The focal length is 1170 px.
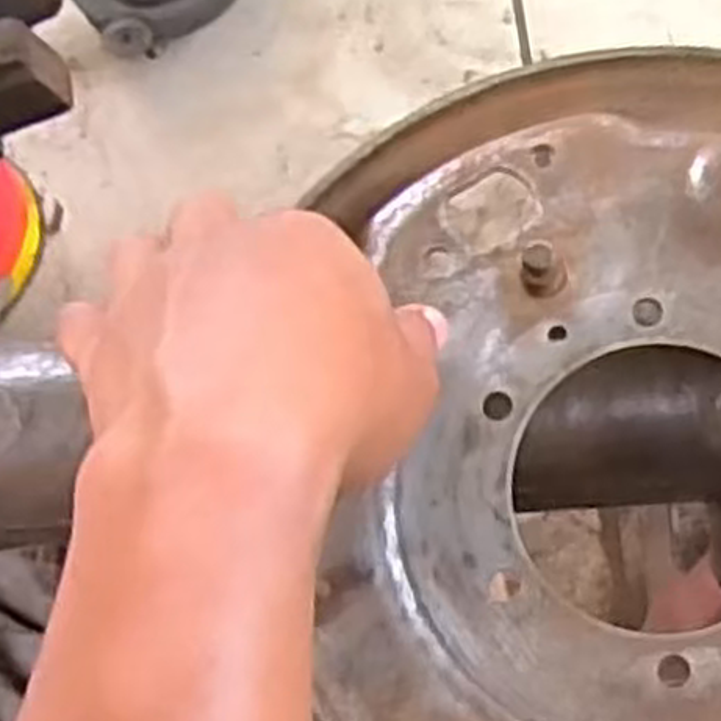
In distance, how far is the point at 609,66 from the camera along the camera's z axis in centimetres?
41.1

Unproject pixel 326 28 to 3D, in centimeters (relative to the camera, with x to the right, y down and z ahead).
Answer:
(-2.1, -22.9, 84.4)

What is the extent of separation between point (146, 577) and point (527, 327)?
0.182 meters

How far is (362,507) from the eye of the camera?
36.6 cm

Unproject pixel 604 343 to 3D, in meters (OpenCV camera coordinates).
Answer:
(0.078, -0.006, 0.370)

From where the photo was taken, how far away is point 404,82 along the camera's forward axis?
824mm

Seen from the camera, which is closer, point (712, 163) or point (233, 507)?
point (233, 507)

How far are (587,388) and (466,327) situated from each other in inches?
1.98

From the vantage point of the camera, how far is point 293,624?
24.0 centimetres

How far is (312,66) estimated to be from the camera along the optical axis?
0.835 metres

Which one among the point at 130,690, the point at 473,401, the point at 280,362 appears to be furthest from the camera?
the point at 473,401

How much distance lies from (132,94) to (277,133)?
0.109 meters

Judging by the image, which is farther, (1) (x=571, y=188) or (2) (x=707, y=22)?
(2) (x=707, y=22)

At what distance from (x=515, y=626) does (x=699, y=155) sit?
0.167 m

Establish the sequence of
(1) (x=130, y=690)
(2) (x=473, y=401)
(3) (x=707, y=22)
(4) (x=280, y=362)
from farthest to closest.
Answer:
(3) (x=707, y=22) → (2) (x=473, y=401) → (4) (x=280, y=362) → (1) (x=130, y=690)

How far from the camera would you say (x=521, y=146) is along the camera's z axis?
15.68 inches

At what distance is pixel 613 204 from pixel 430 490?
113 mm

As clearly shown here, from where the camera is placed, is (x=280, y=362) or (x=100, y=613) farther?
(x=280, y=362)

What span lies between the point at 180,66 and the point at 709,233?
0.556m

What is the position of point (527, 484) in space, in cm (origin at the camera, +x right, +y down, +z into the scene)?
(5.9, 4.3, 40.4)

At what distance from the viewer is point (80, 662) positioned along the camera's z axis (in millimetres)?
232

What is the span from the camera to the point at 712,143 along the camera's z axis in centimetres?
38.3

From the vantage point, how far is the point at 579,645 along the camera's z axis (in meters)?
0.341
